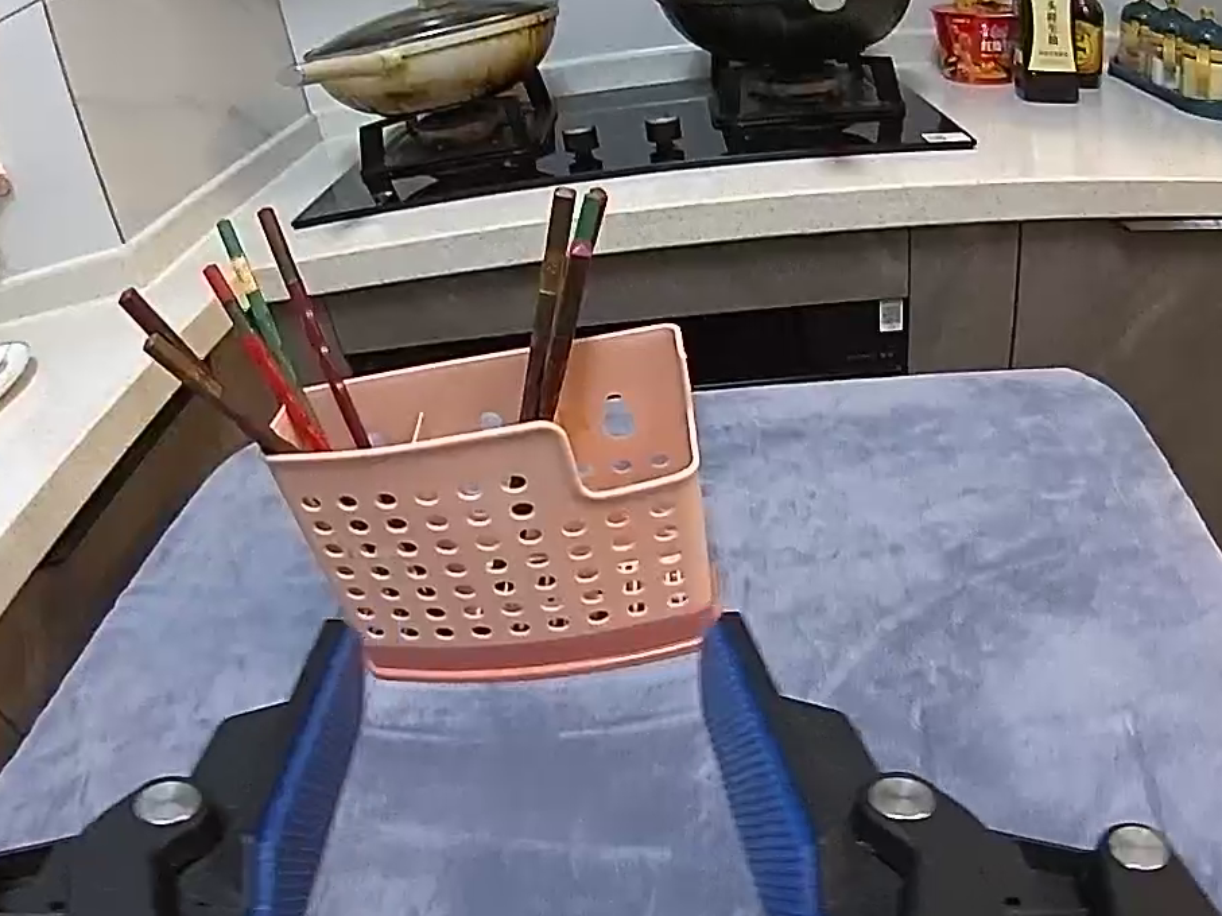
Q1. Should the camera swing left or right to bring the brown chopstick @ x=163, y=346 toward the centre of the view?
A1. Left

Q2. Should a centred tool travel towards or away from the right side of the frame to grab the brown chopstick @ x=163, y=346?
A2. Away from

